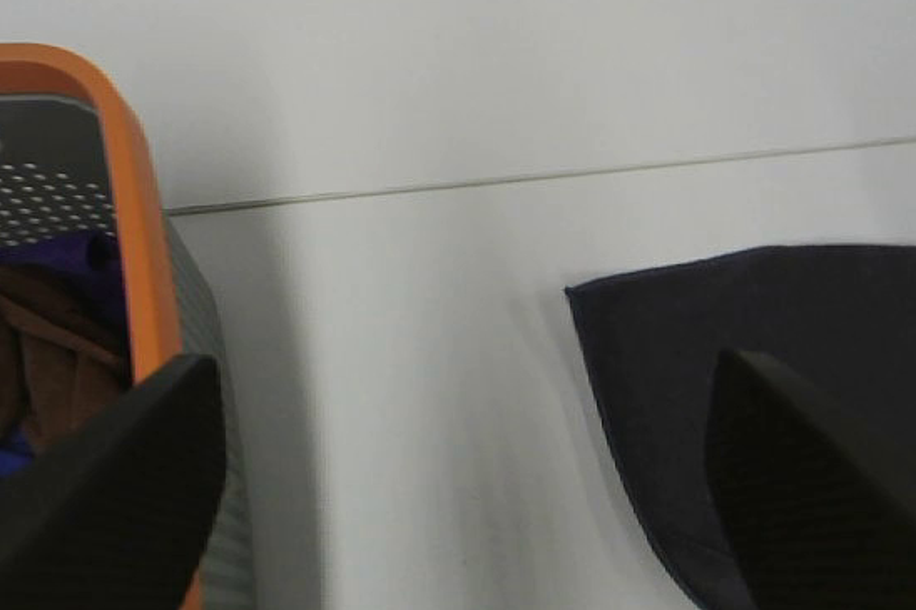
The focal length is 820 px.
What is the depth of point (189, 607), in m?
0.248
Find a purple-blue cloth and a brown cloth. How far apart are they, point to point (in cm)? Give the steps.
Purple-blue cloth: at (82, 256), depth ≈ 43.9 cm
Brown cloth: at (19, 351), depth ≈ 40.6 cm
Difference in the image plane ≈ 4.7 cm
Depth difference = 43.9 - 40.6 = 3.3 cm
Total distance = sqrt(difference in the image plane^2 + depth difference^2) = sqrt(4.7^2 + 3.3^2) = 5.7 cm
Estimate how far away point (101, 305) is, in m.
0.434
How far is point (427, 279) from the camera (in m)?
0.500
